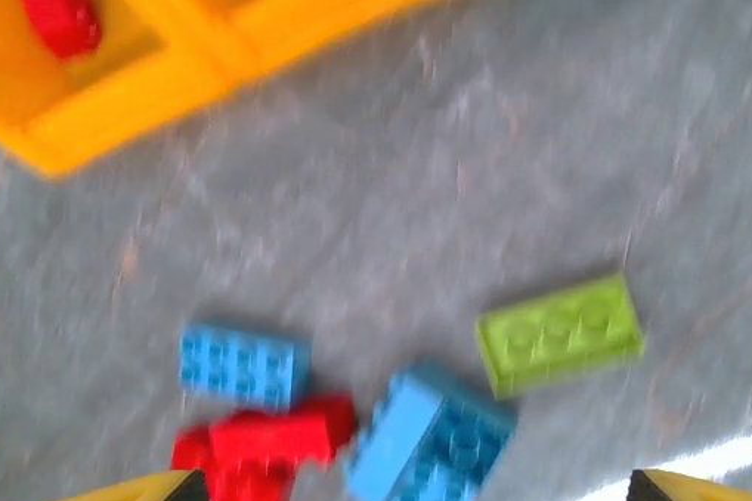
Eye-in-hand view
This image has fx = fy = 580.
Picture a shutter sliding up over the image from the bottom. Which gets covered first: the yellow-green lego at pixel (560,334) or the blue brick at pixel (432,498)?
the blue brick
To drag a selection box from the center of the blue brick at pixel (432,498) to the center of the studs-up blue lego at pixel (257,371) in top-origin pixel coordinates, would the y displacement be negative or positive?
negative
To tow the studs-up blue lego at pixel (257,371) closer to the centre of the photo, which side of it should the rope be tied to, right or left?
right
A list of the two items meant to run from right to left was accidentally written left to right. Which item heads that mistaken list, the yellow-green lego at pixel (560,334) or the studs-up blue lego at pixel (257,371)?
the studs-up blue lego
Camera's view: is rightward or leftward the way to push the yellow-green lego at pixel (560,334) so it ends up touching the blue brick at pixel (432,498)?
leftward
